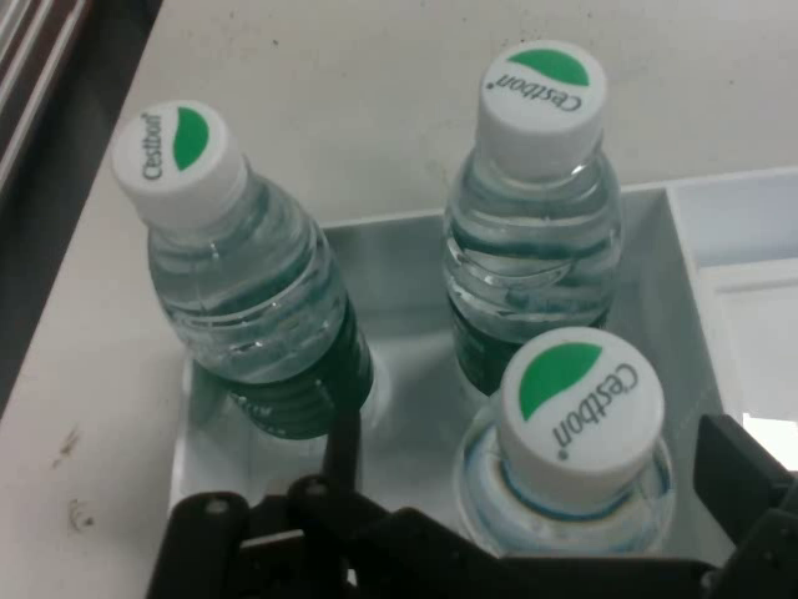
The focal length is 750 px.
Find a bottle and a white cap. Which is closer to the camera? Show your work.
Bottle: at (533, 212), depth ~ 21.4 cm
White cap: at (178, 161), depth ~ 19.2 cm
Depths: 19.2 < 21.4
Closer to the camera: white cap
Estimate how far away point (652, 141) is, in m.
0.411
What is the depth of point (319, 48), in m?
0.482
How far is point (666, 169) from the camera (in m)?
0.401
